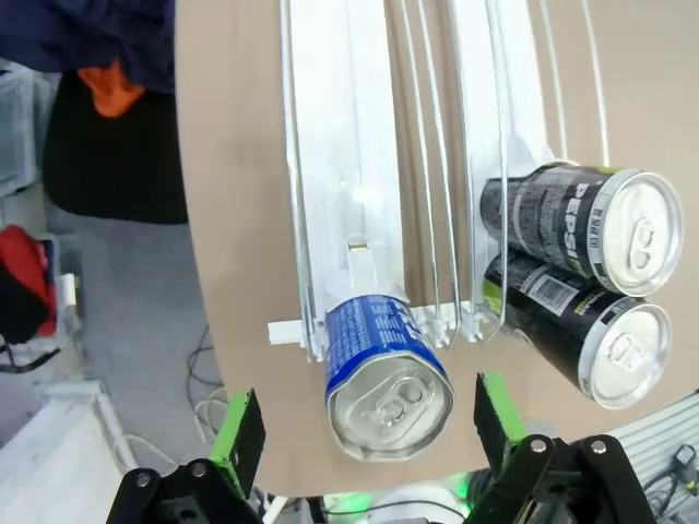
point (x=57, y=242) behind point (x=353, y=268) (depth) (centimeters)	72.3
point (x=86, y=78) vs point (x=656, y=68) closest	point (x=656, y=68)
distance from camera to point (x=422, y=66) (centimeters)	24.8
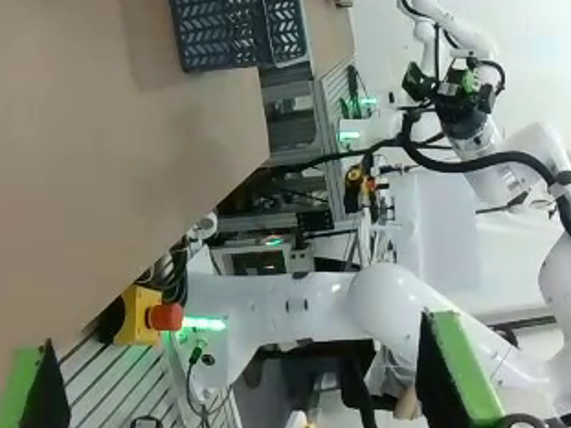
point (x=59, y=269) vs point (x=138, y=67) closest	point (x=59, y=269)
distance from camera to point (x=320, y=180) (centimeters)	307.6
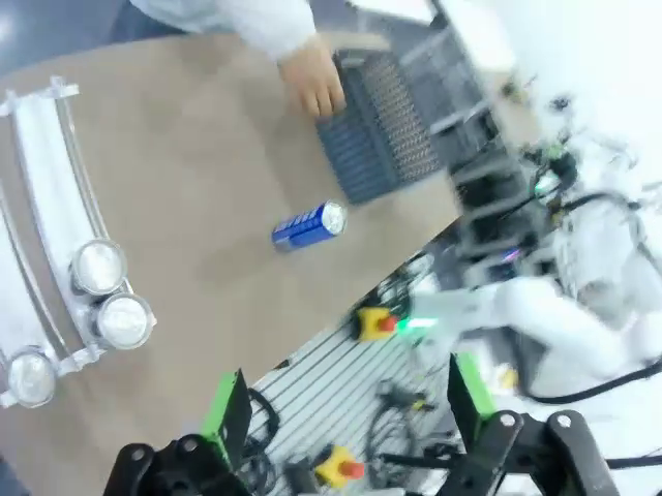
point (x=488, y=188) vs point (x=360, y=146) closest	point (x=360, y=146)
distance from camera to point (x=491, y=174) (centimeters)	277.5
